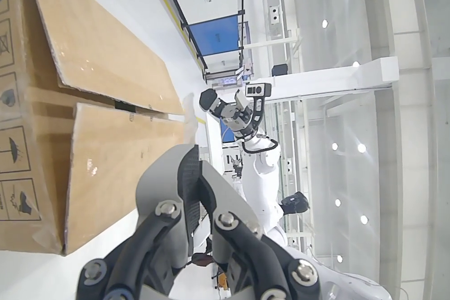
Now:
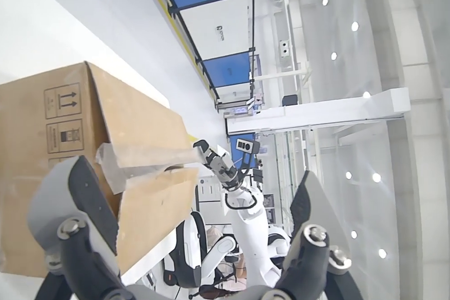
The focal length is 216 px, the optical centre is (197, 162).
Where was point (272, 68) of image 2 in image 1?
[262, 36]
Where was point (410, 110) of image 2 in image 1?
[398, 80]
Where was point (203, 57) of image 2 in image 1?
[189, 21]
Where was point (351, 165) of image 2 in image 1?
[338, 137]
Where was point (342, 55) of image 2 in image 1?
[333, 23]
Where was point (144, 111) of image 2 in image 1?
[112, 35]
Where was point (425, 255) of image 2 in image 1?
[405, 221]
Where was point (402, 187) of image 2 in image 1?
[386, 156]
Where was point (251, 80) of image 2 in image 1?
[240, 48]
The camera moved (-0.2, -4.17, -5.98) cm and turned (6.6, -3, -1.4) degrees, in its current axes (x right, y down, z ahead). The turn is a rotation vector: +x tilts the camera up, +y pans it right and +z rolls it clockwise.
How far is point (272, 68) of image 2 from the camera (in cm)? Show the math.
Match in image 1: (262, 36)
Lens distortion: small
Corrected for the turn = (262, 36) rotated by (-6.6, 3, 1.4) degrees = (273, 67)
Shift in x = 273 - 272 = 1 px, too small to triangulate
Depth ≈ 575.4 cm
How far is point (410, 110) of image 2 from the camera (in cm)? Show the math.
Match in image 1: (398, 80)
Lens distortion: too large to triangulate
Depth ≈ 393.2 cm
